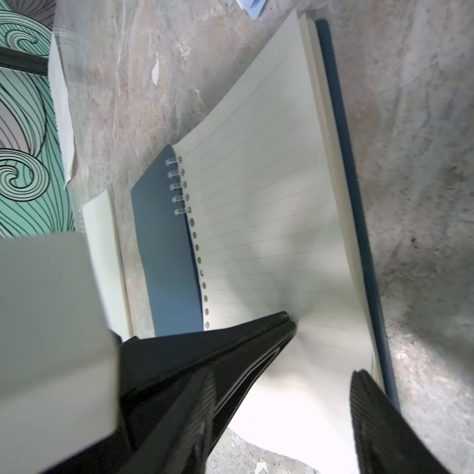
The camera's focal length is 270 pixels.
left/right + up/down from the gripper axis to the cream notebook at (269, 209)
Shift 0.5 centimetres to the left and 3.2 centimetres up.
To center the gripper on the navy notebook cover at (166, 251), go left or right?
The answer is left.
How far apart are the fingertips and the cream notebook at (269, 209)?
I estimate 8.6 centimetres.
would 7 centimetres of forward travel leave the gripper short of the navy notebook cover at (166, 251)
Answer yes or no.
yes
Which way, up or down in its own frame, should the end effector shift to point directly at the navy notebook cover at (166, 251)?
It's down in the gripper's frame.
